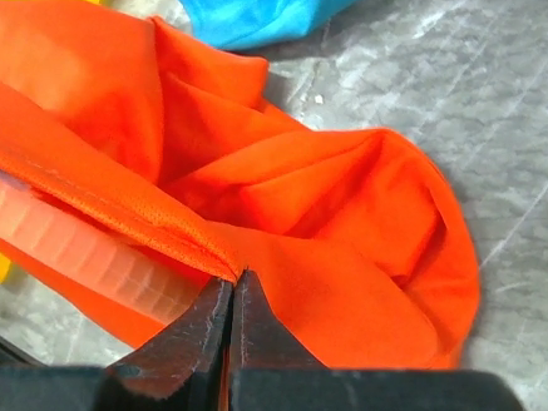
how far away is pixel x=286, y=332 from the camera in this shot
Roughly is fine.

About 4 in from the camera.

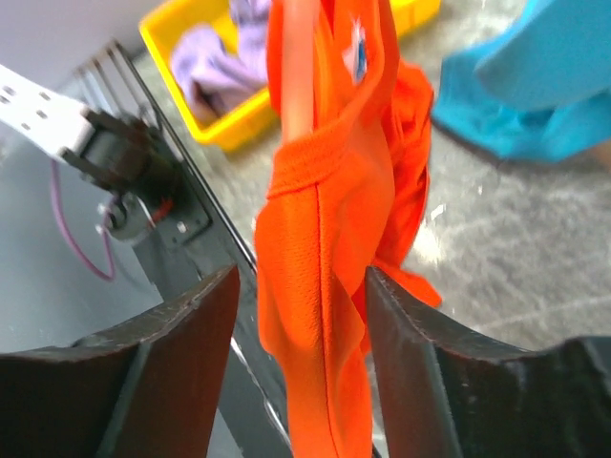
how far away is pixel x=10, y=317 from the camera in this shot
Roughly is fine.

About 21 in from the camera.

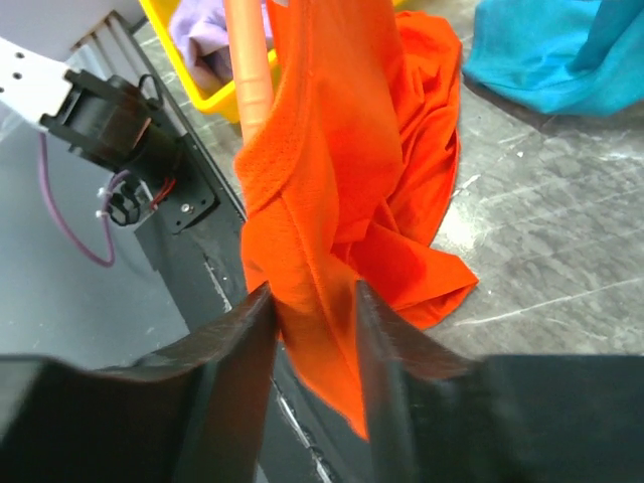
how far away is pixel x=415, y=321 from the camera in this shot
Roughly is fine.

About 14 in from the camera.

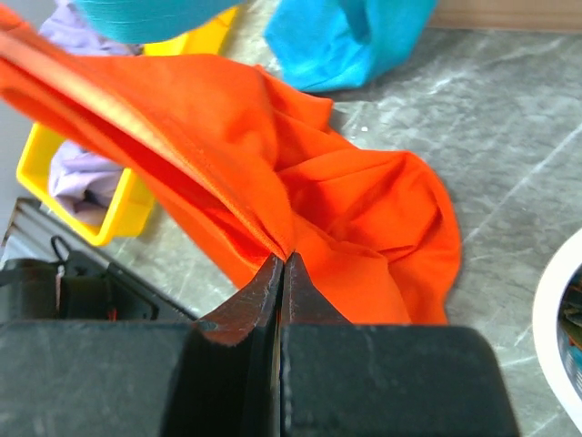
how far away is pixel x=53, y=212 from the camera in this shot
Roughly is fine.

About 23 in from the camera.

